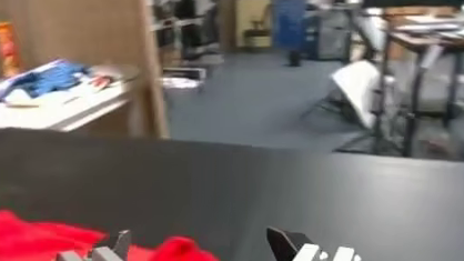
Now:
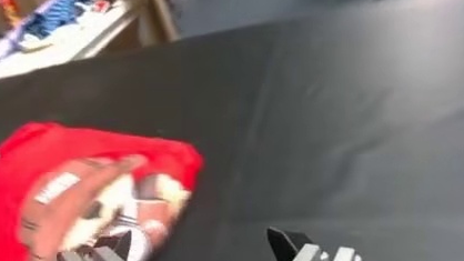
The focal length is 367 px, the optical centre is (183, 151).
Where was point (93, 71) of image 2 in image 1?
[72, 147]
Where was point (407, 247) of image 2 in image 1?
out of view
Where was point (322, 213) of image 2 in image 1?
out of view
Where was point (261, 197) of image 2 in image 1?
out of view
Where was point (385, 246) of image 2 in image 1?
out of view
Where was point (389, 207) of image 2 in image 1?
out of view
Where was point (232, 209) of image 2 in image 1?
out of view
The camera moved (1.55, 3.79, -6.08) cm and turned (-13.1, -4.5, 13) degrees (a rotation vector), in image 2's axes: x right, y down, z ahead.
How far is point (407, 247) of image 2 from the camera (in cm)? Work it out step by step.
In image 1: out of view, so can't triangulate
Depth by eye ~ 24.5 cm
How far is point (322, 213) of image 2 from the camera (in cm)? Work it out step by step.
In image 1: out of view, so can't triangulate
Depth by eye ~ 28.5 cm
